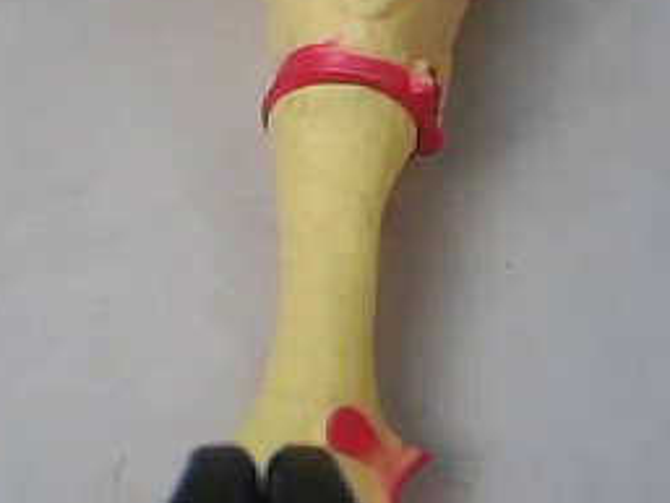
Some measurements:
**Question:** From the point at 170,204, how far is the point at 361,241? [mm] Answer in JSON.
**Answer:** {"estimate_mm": 83}

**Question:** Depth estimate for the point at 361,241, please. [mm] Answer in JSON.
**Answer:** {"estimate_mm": 329}

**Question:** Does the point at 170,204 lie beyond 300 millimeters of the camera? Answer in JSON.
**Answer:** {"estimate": true}

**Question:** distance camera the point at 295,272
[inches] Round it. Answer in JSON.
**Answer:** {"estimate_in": 13}

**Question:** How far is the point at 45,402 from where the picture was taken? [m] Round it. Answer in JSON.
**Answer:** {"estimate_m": 0.35}

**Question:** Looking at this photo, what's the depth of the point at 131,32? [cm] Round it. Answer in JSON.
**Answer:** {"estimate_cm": 43}

